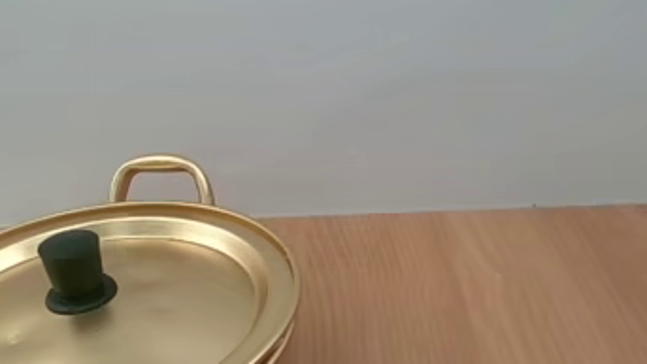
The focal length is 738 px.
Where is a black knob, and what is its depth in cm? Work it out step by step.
Pixel: (80, 274)
Opposite edges: (71, 231), (83, 312)
Span in pixels = sqrt((83 - 71)^2 + (312 - 231)^2) = 82 px
Real span: about 3.0 cm
Distance = focal length * real span / span in pixels = 738 * 3.0 / 82 = 27.0 cm
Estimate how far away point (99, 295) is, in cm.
28.0
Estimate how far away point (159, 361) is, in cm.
25.5
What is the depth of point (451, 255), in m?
0.448
